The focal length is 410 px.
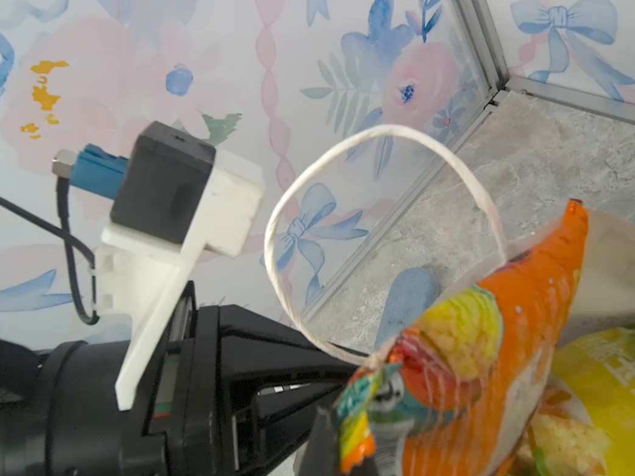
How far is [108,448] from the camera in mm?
163

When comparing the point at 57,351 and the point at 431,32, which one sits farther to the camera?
the point at 431,32

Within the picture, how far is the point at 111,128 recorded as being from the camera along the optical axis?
0.435 m

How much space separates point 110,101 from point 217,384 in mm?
357

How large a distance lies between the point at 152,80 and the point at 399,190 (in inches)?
15.73

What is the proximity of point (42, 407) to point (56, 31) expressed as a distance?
342mm

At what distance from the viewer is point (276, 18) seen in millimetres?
465

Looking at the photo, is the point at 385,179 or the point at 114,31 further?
the point at 385,179

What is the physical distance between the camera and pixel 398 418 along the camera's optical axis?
79 mm

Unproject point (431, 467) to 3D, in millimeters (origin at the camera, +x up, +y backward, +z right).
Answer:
(-42, -84, 23)

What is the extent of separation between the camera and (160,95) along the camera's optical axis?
443 mm

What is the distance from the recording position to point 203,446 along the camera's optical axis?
0.480ft

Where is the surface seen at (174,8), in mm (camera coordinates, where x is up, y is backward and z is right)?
(219, -413, -144)

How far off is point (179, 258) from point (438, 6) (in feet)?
1.839

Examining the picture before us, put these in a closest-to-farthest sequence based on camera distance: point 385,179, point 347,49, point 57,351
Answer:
point 57,351 < point 347,49 < point 385,179

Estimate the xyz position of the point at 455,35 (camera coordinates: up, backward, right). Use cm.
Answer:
(28.9, -59.0, 21.0)

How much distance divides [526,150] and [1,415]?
0.566m

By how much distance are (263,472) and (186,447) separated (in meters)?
0.061

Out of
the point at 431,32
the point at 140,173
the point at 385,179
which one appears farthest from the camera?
the point at 385,179

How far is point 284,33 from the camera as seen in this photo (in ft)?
1.563

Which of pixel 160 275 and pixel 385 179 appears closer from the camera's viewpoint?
pixel 160 275

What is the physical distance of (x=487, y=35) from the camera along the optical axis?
58.5cm

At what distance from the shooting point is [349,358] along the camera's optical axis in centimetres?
20.1
